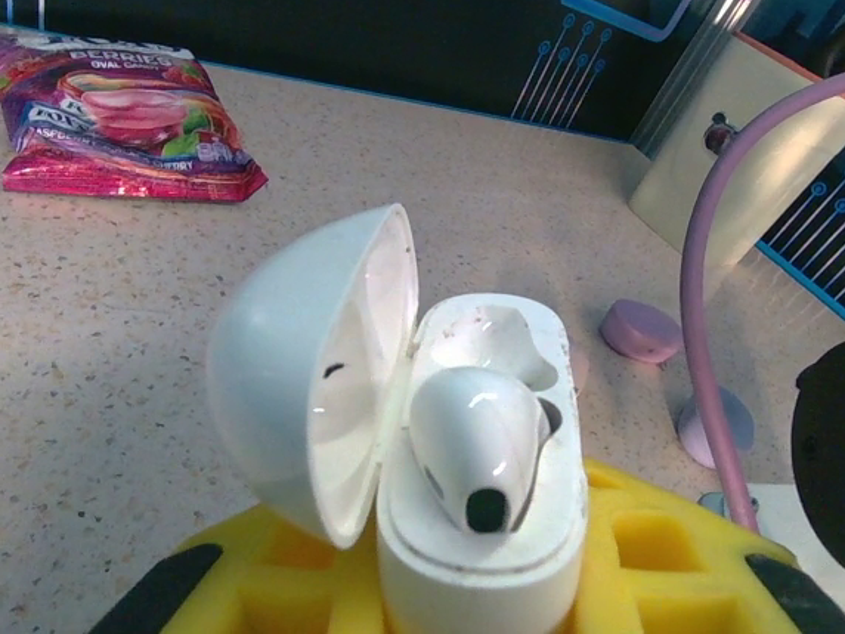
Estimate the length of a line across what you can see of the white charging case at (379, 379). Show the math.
True size ≈ 4.2 cm
Opposite edges: (263, 265), (578, 573)
Size in the image = √((578 − 263)² + (573 − 265)²) = 441 px
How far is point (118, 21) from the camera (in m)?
0.463
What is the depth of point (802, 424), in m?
0.160
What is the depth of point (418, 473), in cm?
5.5
